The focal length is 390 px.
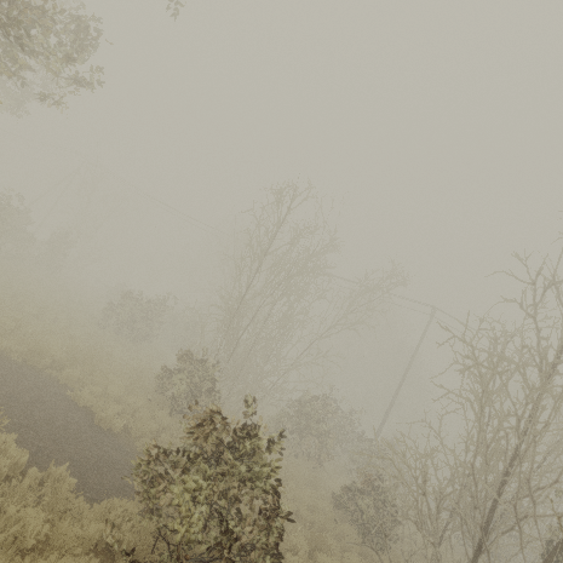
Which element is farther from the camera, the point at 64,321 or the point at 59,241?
the point at 59,241

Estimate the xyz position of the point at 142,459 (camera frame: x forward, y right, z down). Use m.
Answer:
(6.28, -2.17, 2.77)

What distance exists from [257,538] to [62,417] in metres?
6.25

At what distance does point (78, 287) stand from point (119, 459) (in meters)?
26.8

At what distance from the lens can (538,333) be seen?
337 inches

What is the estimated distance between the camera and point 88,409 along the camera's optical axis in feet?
36.6

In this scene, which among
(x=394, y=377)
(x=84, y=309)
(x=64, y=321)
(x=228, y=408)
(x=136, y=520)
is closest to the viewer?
(x=136, y=520)

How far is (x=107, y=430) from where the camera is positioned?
34.6 ft

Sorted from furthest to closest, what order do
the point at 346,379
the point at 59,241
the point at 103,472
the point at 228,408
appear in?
1. the point at 346,379
2. the point at 59,241
3. the point at 228,408
4. the point at 103,472

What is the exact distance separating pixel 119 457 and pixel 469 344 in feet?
27.3

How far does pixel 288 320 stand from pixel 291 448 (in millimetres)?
6389

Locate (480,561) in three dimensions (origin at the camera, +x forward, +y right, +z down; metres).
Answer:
(19.16, 9.38, 13.12)

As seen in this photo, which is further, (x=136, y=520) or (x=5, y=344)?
(x=5, y=344)

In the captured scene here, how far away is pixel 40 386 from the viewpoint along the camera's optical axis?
10.8 metres

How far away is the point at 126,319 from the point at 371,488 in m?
16.3

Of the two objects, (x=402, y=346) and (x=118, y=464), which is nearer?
(x=118, y=464)

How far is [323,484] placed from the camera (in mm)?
16913

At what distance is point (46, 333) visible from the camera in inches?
573
